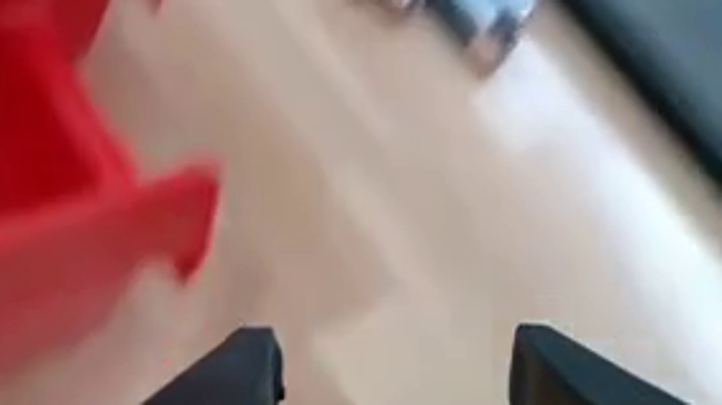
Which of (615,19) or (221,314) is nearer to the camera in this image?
(221,314)

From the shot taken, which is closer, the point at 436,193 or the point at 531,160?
the point at 436,193

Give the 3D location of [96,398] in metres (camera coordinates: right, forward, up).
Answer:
(-0.078, 0.239, -0.057)

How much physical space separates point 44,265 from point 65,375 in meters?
0.090

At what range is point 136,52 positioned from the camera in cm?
31.8

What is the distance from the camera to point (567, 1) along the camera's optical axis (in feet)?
1.468

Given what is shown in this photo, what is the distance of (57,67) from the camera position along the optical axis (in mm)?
238

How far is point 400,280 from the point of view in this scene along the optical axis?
30.9 centimetres

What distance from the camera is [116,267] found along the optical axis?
18.4 cm

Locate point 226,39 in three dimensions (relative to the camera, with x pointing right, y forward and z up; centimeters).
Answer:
(-5.6, 34.2, 6.7)

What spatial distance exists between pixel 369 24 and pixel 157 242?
0.223 meters

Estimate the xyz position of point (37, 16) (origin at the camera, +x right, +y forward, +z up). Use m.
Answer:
(-0.096, 0.243, 0.055)

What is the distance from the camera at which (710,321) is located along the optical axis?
365 mm

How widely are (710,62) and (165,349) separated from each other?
2193 mm

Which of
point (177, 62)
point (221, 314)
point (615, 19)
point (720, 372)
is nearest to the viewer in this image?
point (221, 314)

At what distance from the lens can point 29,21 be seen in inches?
9.50

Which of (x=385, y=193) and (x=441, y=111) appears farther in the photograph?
(x=441, y=111)

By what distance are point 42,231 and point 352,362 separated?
0.149 m

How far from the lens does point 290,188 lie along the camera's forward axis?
1.025ft

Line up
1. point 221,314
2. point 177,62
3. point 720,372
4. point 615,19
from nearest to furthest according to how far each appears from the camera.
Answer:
point 221,314 → point 177,62 → point 720,372 → point 615,19

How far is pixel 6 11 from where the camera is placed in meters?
0.237

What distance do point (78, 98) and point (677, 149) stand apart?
12.00 inches
